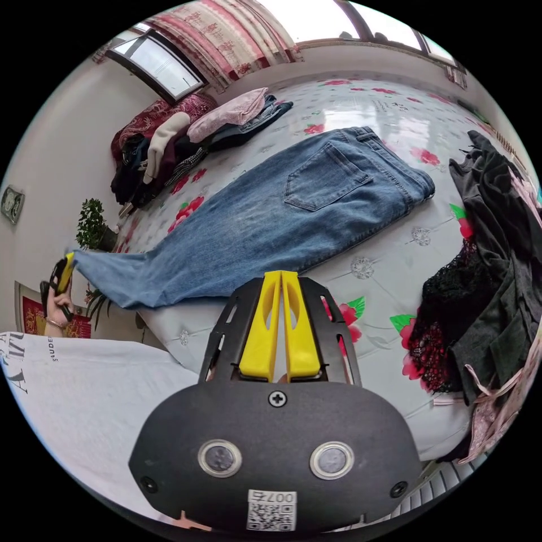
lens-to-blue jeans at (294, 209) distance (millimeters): 264
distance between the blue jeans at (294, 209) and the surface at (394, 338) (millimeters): 255
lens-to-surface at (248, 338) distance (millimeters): 72
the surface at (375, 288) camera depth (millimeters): 190
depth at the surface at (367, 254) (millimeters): 206
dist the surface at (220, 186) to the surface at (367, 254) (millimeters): 441
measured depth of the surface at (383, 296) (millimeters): 183
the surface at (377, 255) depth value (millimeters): 200
